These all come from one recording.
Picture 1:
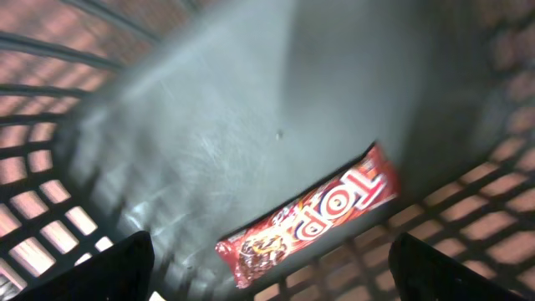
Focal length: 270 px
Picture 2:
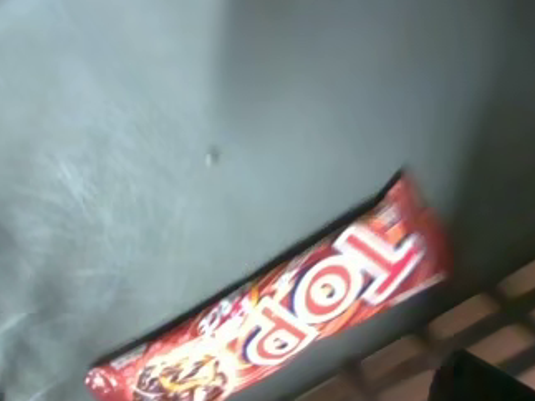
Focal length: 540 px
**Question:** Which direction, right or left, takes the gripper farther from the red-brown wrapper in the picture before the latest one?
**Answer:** Left

